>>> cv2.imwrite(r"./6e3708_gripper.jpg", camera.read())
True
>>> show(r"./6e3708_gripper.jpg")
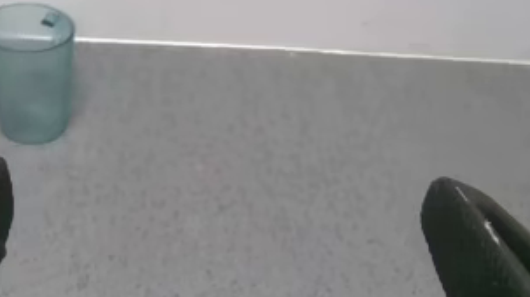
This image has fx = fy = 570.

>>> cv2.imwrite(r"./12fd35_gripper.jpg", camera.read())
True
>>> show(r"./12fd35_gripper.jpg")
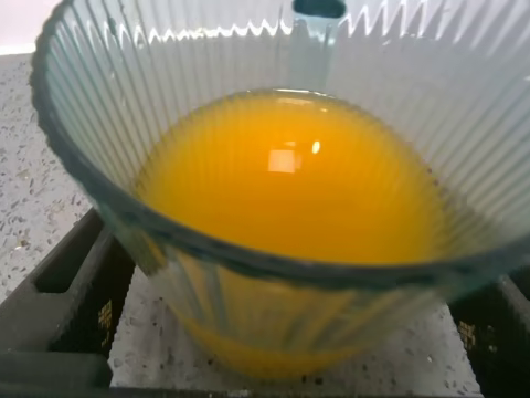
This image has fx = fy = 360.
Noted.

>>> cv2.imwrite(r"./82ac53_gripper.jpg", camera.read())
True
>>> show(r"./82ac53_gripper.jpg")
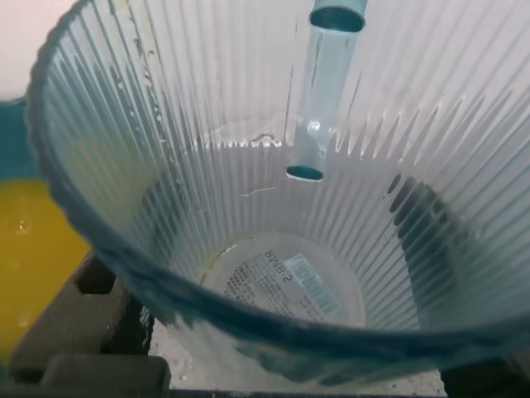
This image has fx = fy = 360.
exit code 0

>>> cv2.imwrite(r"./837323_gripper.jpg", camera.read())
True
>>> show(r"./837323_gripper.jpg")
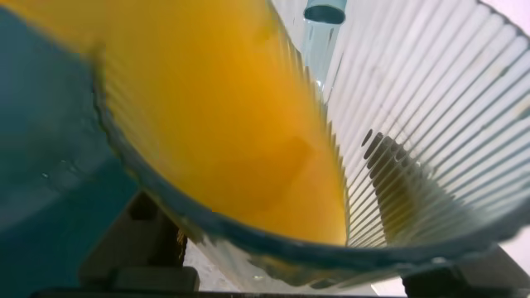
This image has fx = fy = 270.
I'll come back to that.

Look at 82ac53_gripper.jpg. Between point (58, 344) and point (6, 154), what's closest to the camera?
point (58, 344)

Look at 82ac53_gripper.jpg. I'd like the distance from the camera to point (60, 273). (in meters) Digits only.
0.294

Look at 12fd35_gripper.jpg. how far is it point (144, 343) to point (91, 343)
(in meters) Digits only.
0.055

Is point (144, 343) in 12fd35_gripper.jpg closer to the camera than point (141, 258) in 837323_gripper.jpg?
no

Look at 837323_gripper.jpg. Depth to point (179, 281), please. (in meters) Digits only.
0.062

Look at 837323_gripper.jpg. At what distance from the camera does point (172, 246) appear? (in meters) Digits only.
0.080

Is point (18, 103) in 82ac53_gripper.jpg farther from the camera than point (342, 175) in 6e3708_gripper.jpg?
no

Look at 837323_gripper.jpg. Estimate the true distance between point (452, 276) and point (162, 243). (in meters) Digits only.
0.078

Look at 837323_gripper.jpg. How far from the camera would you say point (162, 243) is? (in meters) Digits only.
0.074

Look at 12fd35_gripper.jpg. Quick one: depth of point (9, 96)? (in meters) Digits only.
0.198

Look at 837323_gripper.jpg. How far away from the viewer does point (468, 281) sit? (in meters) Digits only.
0.066

